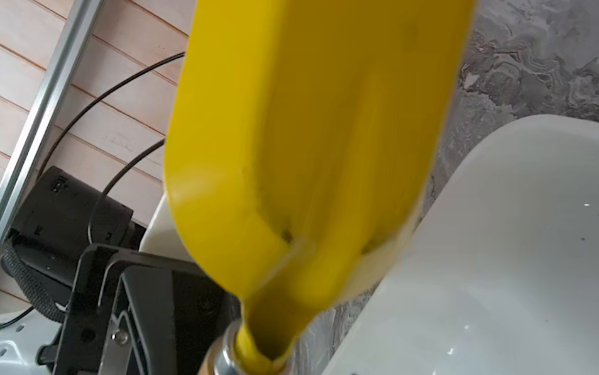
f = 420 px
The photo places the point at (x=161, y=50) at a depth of 56.6 centimetres.
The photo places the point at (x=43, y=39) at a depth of 53.3 centimetres.
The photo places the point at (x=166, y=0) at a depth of 54.7 centimetres.
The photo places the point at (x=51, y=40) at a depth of 53.4 centimetres.
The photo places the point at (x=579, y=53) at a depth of 35.4 centimetres.
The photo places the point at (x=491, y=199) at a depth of 30.3 centimetres.
